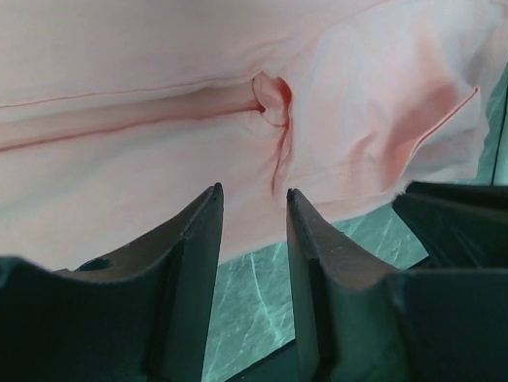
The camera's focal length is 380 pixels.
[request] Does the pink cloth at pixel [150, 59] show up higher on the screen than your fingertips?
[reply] yes
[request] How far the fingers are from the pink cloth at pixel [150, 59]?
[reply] 87 mm
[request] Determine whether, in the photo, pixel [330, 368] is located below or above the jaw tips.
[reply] below
